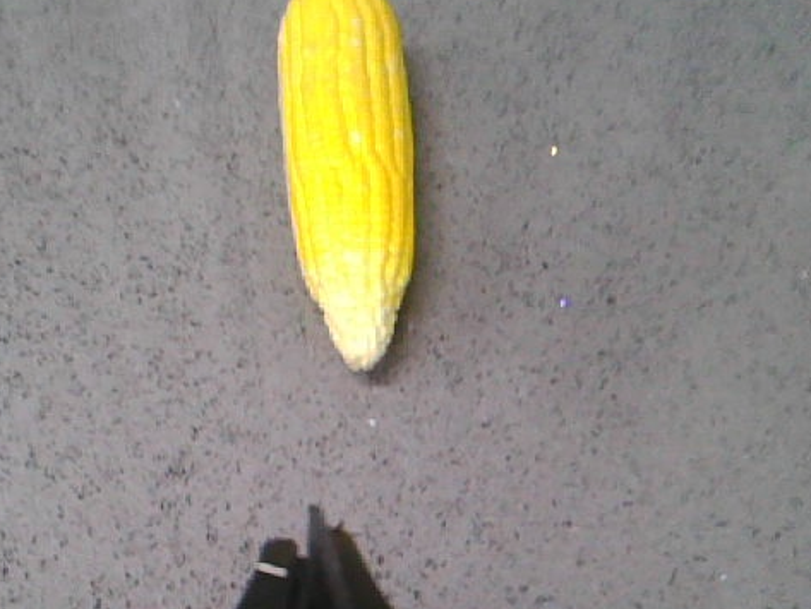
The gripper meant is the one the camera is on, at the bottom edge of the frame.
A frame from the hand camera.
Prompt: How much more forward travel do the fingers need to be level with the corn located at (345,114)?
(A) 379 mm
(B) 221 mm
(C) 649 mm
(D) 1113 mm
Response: (B)

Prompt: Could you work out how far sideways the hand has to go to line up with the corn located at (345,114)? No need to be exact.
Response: 13 mm right

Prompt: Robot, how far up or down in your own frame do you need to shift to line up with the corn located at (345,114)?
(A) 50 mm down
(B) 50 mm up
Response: (B)

